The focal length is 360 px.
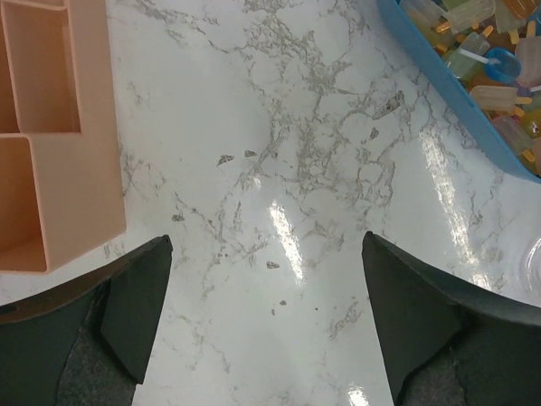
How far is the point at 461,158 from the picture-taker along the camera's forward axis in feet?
0.823

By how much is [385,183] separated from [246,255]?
0.399 feet

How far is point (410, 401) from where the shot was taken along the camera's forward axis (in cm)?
10.1

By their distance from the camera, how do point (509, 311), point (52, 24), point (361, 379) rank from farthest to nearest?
1. point (361, 379)
2. point (52, 24)
3. point (509, 311)

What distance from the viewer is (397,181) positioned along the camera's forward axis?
260mm

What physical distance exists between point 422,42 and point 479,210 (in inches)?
5.11

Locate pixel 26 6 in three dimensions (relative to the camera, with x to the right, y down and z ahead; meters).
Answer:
(-0.152, -0.122, 0.217)

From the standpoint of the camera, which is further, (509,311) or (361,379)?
(361,379)

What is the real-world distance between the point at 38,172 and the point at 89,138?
0.176ft

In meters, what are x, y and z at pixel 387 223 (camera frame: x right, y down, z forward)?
(0.088, 0.016, 0.267)

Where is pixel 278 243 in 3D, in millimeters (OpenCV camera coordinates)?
(6, 32, 281)

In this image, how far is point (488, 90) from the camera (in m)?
0.219

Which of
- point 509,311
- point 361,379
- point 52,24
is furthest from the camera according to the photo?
point 361,379

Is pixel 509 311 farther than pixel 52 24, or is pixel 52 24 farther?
pixel 52 24

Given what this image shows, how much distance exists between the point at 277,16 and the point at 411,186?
15.5 centimetres

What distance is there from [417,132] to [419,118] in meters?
0.010

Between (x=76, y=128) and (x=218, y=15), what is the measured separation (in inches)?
5.46

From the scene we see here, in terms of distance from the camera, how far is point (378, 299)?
0.128m

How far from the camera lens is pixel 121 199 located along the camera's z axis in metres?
0.289

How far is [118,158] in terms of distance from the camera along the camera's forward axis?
0.929 ft

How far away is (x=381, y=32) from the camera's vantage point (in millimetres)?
241

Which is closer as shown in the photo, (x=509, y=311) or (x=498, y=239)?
(x=509, y=311)

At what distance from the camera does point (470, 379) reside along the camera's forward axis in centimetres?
7.0
